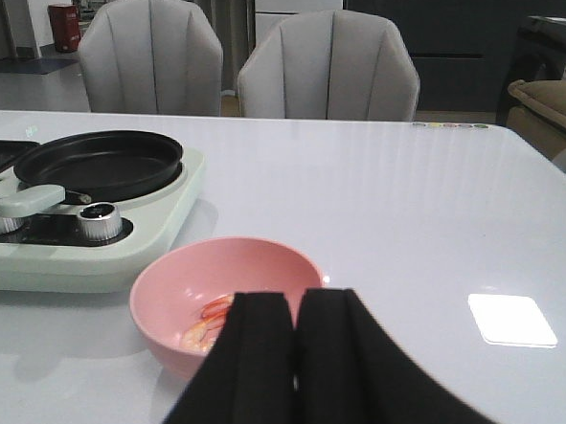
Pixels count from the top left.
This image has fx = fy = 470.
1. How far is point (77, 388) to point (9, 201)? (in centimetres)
14.6
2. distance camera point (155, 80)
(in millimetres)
1753
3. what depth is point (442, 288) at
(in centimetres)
43.1
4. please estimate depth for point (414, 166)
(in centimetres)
69.4
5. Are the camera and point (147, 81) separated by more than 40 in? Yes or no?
Yes
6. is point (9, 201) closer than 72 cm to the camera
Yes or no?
Yes
